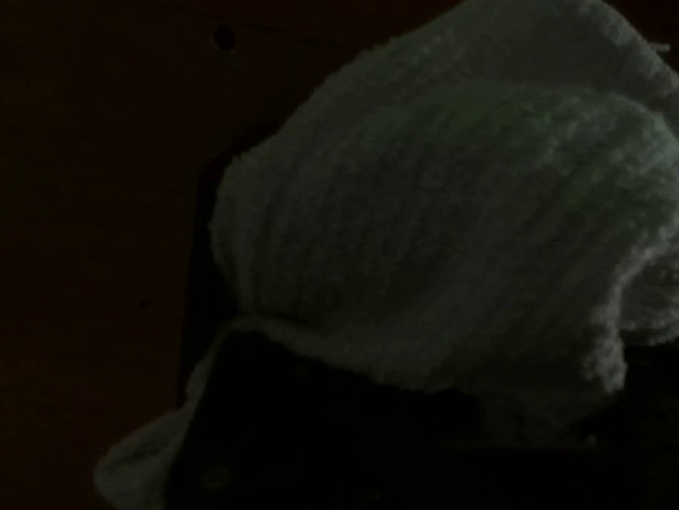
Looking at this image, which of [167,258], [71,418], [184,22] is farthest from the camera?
[71,418]

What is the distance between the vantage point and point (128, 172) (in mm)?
244

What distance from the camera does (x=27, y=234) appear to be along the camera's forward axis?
25.3cm

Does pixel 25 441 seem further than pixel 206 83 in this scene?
Yes

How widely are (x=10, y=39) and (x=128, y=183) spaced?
72mm

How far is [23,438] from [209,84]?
0.716 feet

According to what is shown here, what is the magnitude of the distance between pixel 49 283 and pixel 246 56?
14.7cm

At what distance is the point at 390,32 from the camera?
226 millimetres

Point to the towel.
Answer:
(443,226)

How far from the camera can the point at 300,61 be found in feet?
0.752

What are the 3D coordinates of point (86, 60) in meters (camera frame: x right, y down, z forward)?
(-0.107, -0.083, 0.227)

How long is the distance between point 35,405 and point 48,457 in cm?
3.4

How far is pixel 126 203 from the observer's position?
24.9 cm

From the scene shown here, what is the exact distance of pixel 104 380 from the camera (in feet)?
0.926

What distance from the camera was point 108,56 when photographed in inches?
8.94

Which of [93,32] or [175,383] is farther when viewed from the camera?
[175,383]

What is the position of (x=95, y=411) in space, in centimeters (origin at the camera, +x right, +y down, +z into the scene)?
(-13.1, 8.5, 28.9)

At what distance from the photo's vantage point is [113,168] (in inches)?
9.59
